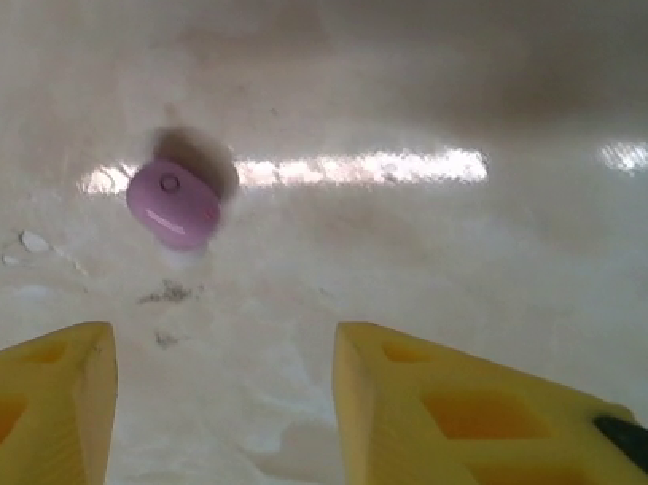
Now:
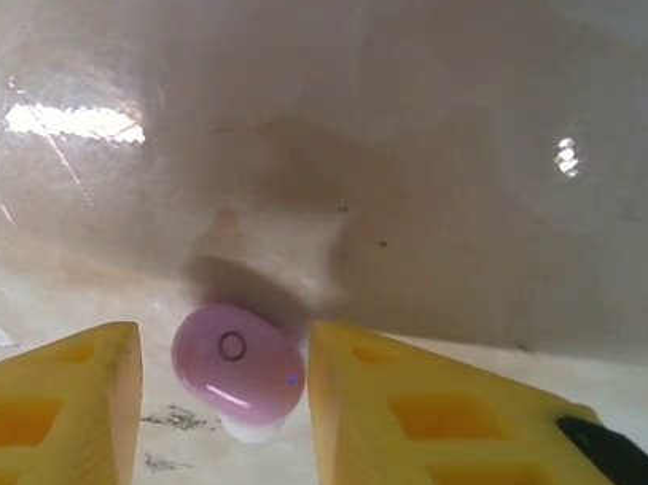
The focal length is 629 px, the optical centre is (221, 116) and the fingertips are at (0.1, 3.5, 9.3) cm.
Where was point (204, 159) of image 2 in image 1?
[147, 69]
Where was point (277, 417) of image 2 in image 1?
[203, 237]
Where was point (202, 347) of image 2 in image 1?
[148, 183]
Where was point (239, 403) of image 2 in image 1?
[175, 229]
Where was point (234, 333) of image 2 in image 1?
[172, 175]
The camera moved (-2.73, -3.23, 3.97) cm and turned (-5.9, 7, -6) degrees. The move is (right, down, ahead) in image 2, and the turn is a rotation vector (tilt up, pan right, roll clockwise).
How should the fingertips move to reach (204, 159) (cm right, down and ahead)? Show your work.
Same point in image 1: (147, 69)
Lens distortion: small
Corrected for the turn = (147, 69) rotated by (5.9, -7, 6) degrees = (75, -11)
Disparity in y = -11 − 159 = -170 px
Pixels from centre = -11 − 116 = -127 px
Depth = (focal length × move down − pixels from centre × move ahead) / disparity = (629 × (-3.23) − (-127) × 3.97) / (-170) = (-2031.67 − (-504.19)) / (-170) = -1527.48 / (-170) = 9.0 cm
Right of the camera = (x − centre x) × depth / focal length = (204 − 221) × 9.0 / 629 = -0.2 cm
Down from the camera = (y − centre y) × depth / focal length = (159 − 116) × 9.0 / 629 = 0.6 cm
From the fingertips = (right, down, depth) − fingertips = (-0.2, 0.6, 9.0) − (0.1, 3.5, 9.3) = (-0.3, -2.9, -0.3) cm
If I closed now, would that point be between the fingertips? no
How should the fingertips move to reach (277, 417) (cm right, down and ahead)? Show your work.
Same point in image 1: (203, 237)
Lens distortion: small
Corrected for the turn = (203, 237) rotated by (5.9, -7, 6) degrees = (117, 165)
Disparity in y = 165 − 417 = -252 px
Pixels from centre = 165 − 116 = 49 px
Depth = (focal length × move down − pixels from centre × move ahead) / disparity = (629 × (-3.23) − 49 × 3.97) / (-252) = (-2031.67 − 194.53) / (-252) = -2226.2 / (-252) = 8.8 cm
Right of the camera = (x − centre x) × depth / focal length = (277 − 221) × 8.8 / 629 = 0.8 cm
Down from the camera = (y − centre y) × depth / focal length = (417 − 116) × 8.8 / 629 = 4.2 cm
From the fingertips = (right, down, depth) − fingertips = (0.8, 4.2, 8.8) − (0.1, 3.5, 9.3) = (0.7, 0.7, -0.5) cm
If I closed now, would that point be between the fingertips? yes
